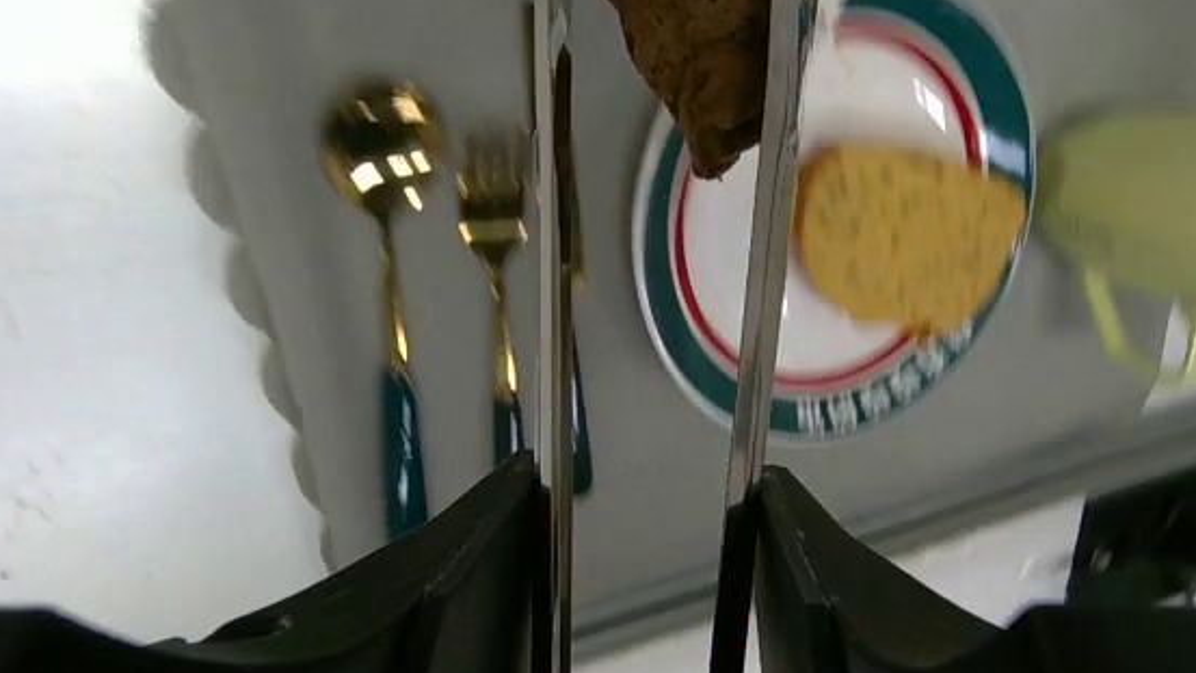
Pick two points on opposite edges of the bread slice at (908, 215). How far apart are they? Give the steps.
True size ≈ 7.3 cm
Edges: (884, 320), (924, 151)
Size in pixels = √((924 - 884)² + (320 - 151)²) = 174 px
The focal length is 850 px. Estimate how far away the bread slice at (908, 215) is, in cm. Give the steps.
Distance from the camera = focal length × true size / size in pixels = 850 × 7.3 / 174 = 35.7 cm
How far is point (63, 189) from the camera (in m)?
0.258
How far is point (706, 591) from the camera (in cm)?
42.6
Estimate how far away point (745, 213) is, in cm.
35.3
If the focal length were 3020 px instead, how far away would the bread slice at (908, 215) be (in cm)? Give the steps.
Distance from the camera = focal length × true size / size in pixels = 3020 × 7.3 / 174 = 126.7 cm
